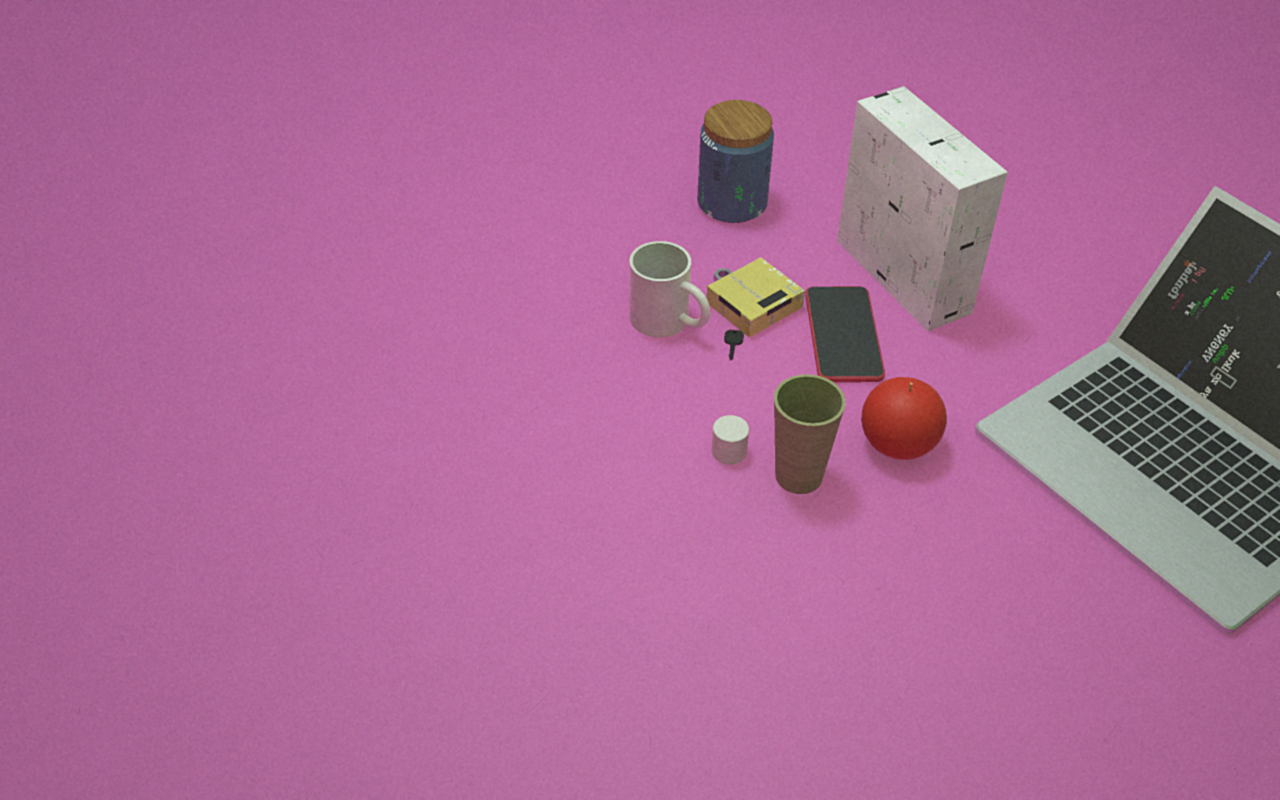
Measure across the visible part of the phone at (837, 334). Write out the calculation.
Actual span ≈ 7.1 cm
Edges: (812, 339), (876, 329)
Apparent span = √((876 − 812)² + (339 − 329)²) = 65 px
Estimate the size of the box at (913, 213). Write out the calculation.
Actual span ≈ 20.5 cm
Edges: (894, 296), (937, 114)
Apparent span = √((937 − 894)² + (296 − 114)²) = 187 px
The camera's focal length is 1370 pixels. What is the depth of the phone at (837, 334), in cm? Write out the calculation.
Depth = focal length × actual span ÷ apparent span = 1370 × 7.1 ÷ 65 = 149.6 cm
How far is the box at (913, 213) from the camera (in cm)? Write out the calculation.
Depth = focal length × actual span ÷ apparent span = 1370 × 20.5 ÷ 187 = 150.2 cm
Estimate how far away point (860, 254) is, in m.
1.56
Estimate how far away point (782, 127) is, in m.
1.75
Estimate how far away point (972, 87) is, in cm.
182.3
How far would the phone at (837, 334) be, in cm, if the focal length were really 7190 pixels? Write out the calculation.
Depth = focal length × actual span ÷ apparent span = 7190 × 7.1 ÷ 65 = 785.4 cm
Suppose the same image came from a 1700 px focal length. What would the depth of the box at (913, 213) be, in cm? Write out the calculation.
Depth = focal length × actual span ÷ apparent span = 1700 × 20.5 ÷ 187 = 186.4 cm
